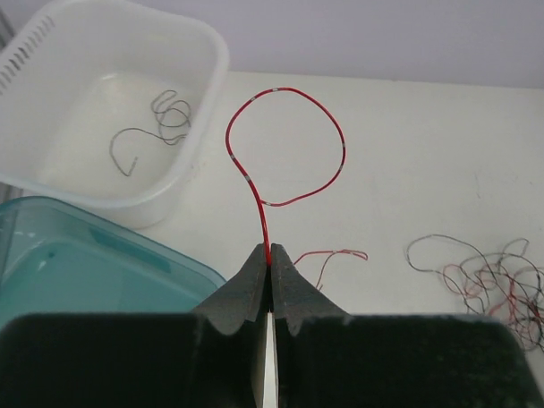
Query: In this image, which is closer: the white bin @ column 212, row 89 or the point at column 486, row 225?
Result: The white bin @ column 212, row 89, it seems.
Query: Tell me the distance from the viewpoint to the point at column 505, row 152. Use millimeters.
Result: Around 735 mm.
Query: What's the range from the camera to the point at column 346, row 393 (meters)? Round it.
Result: 0.03 m, roughly.
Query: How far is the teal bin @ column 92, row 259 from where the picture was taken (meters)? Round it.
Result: About 0.52 m from the camera.
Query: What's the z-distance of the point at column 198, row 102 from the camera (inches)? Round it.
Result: It's about 26 in away.
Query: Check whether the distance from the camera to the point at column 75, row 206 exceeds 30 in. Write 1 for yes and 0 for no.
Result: 0
